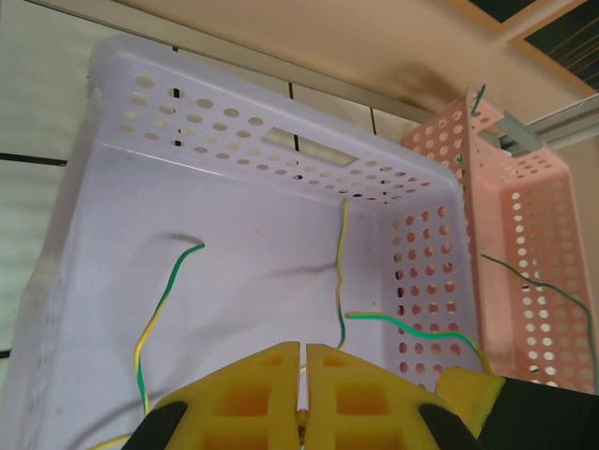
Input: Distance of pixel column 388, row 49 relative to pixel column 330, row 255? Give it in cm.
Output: 20.4 centimetres
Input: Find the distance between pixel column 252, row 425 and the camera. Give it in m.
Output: 0.059 metres
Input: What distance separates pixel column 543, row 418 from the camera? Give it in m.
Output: 0.162 metres
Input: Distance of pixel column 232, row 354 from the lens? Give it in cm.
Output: 23.5 centimetres
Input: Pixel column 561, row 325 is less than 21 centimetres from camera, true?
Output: no
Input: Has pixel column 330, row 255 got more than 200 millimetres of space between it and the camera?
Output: yes
